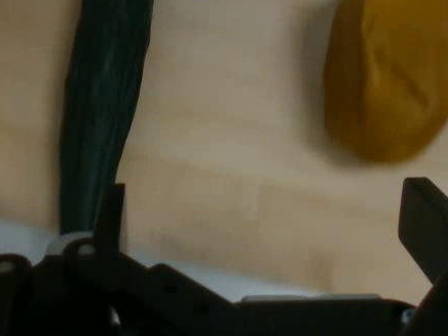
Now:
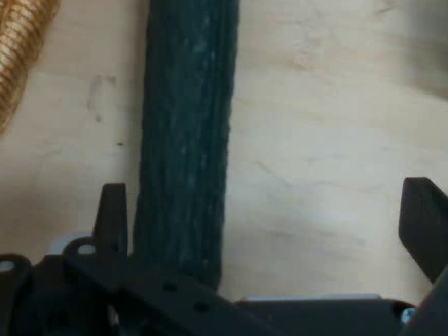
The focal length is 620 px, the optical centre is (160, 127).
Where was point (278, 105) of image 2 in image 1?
out of view
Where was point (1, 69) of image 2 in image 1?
out of view
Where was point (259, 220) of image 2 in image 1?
[179, 16]
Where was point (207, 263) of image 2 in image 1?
[137, 29]
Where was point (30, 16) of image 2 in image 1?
out of view
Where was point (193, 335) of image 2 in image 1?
on the gripper
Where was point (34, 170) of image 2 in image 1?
out of view
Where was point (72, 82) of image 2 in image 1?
out of view
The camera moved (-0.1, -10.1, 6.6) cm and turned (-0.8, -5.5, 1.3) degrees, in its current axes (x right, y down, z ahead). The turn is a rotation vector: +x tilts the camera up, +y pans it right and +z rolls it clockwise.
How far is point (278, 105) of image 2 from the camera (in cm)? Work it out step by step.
Same point in image 1: out of view, so can't triangulate
Depth by eye ≈ 26.7 cm
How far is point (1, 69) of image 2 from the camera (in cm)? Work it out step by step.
Same point in image 1: out of view, so can't triangulate
Depth by eye ≈ 19.8 cm
